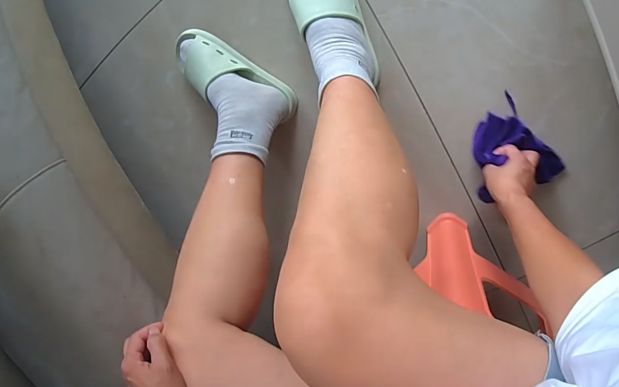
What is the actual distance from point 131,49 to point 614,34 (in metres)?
0.80

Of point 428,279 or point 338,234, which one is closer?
point 338,234

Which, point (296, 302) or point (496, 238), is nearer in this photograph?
point (296, 302)

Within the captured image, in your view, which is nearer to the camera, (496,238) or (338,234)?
(338,234)

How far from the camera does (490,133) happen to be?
0.56m

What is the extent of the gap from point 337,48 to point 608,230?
1.945 feet

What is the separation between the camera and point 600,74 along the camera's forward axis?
18.82 inches

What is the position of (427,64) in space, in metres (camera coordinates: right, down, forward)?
(0.176, -0.202, 0.561)

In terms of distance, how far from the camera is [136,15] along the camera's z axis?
2.106 ft

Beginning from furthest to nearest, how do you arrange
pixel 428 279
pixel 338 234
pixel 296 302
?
pixel 428 279 > pixel 338 234 > pixel 296 302

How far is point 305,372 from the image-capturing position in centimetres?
24.0

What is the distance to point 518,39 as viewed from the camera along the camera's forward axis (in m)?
0.50

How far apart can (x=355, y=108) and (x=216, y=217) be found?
23.4cm

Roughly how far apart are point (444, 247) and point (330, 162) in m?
0.36

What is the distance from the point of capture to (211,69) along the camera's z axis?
56.5 cm

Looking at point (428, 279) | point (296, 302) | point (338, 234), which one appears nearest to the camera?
point (296, 302)

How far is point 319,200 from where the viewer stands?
0.29m

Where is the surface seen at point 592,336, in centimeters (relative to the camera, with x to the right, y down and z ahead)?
(21.1, 11.4, 22.5)

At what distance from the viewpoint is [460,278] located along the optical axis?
0.55 metres

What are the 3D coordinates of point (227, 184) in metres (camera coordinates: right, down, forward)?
(-0.112, -0.012, 0.517)

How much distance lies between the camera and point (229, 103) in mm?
554

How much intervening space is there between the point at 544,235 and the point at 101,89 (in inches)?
33.13

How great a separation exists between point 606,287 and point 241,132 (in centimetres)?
48.8
